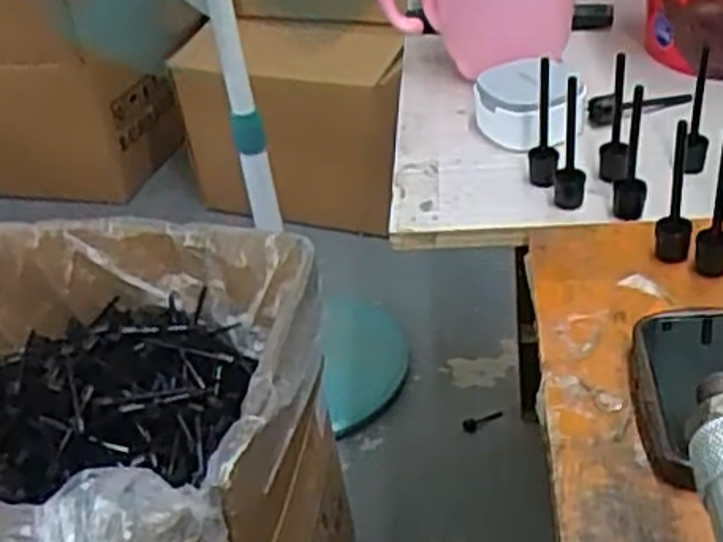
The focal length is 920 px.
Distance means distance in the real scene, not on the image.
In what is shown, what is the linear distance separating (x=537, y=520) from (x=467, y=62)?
0.678 meters

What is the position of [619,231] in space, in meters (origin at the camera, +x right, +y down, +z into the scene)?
(0.116, -0.018, 0.406)

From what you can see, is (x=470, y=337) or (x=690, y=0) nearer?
(x=690, y=0)

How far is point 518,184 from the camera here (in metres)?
0.452

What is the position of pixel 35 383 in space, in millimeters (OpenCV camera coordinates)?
(-300, 105, 894)

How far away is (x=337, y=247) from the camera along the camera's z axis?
5.268ft

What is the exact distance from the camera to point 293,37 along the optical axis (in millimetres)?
1597

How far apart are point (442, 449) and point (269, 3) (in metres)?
0.845

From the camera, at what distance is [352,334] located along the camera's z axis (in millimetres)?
1433

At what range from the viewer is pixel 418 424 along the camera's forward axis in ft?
4.224

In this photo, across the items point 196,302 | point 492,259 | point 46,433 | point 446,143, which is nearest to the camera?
point 446,143

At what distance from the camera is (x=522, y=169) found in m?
0.461

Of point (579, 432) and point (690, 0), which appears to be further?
point (690, 0)

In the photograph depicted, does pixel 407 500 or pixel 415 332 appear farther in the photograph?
pixel 415 332

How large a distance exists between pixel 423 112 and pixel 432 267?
0.868 m

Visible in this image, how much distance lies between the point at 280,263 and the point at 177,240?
4.26 inches

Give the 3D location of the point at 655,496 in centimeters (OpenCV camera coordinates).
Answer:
(9.5, 7.3, 28.7)

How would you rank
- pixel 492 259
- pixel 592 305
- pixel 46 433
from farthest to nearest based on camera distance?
1. pixel 492 259
2. pixel 46 433
3. pixel 592 305

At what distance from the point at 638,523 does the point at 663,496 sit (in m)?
0.013

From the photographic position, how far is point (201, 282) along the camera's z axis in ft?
3.126

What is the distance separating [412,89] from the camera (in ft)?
1.780

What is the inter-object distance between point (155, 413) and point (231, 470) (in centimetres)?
21.3

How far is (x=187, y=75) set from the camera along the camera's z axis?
1.688 metres
